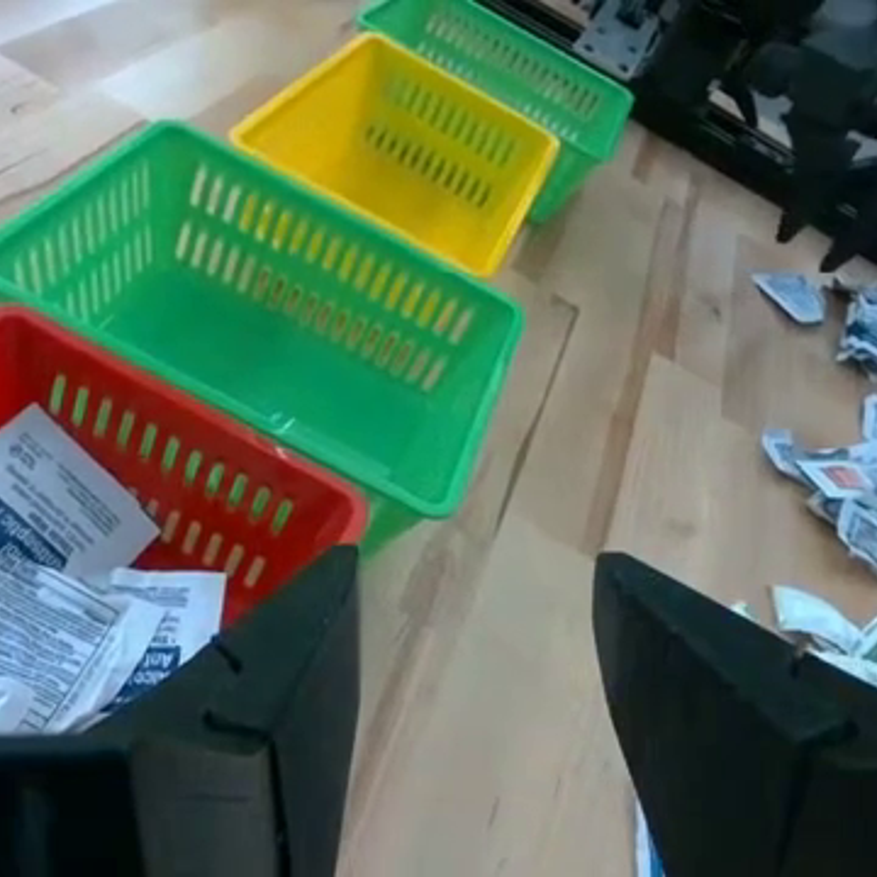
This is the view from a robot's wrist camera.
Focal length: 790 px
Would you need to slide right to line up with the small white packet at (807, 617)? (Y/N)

Y

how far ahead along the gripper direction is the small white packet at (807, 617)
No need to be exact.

approx. 7 inches

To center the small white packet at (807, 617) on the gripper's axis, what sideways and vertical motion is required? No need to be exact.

right: 6 inches / down: 5 inches

